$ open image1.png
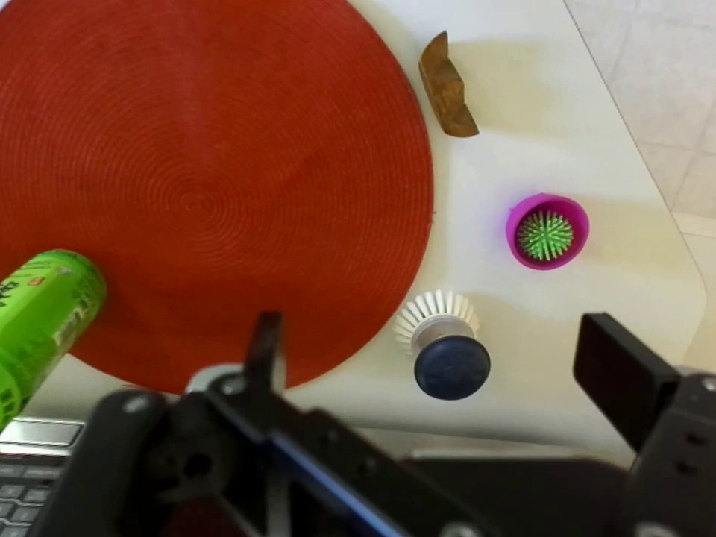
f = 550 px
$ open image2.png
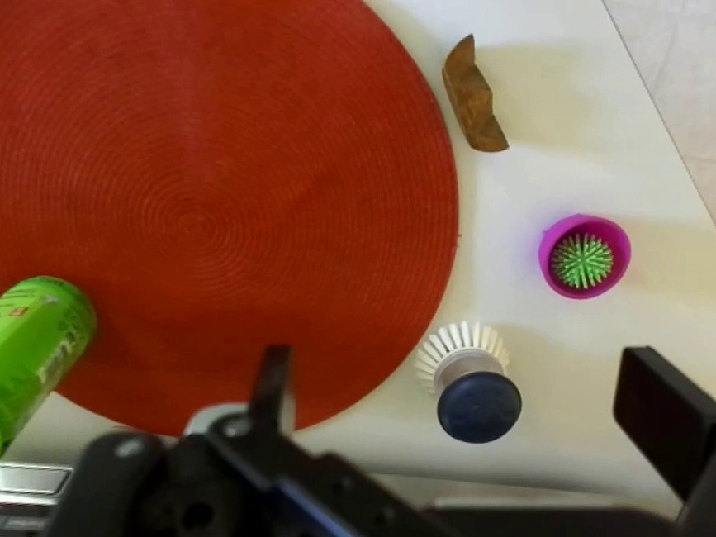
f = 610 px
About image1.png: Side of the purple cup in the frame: right.
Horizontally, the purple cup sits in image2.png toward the right.
